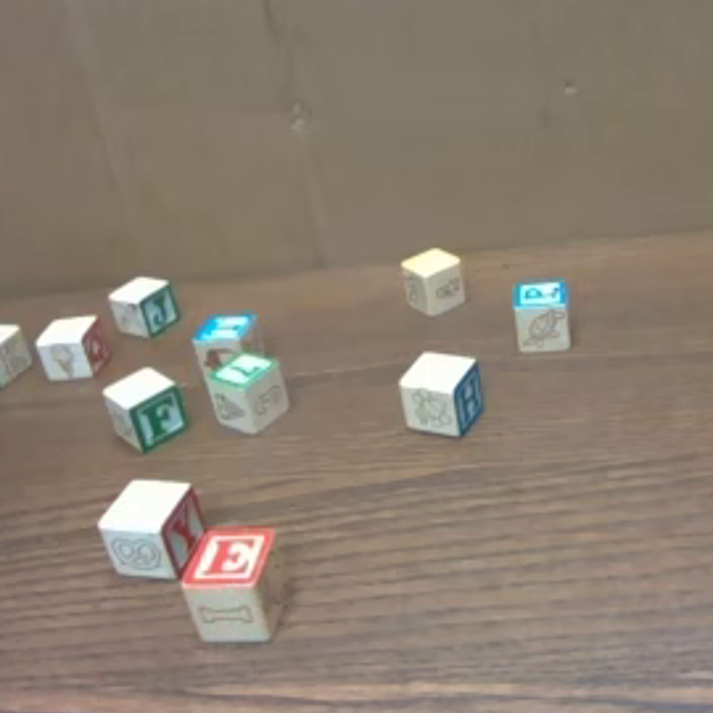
Q: To crop the pale wooden cube at 154,518 out of this picture while leaving the top cube at 434,291 in, which edge, right or left, should the crop come from?
A: left
Q: Pushing the pale wooden cube at 154,518 away from the top cube at 434,291: right or left, camera view?
A: left
Q: Which half of the photo, right or left, would you crop off to get rid of the green-faced cube at 141,397?
A: left
Q: If objects in the photo were listed from top to bottom, which of the green-faced cube at 141,397 or the pale wooden cube at 154,518 would come earlier?
A: the green-faced cube
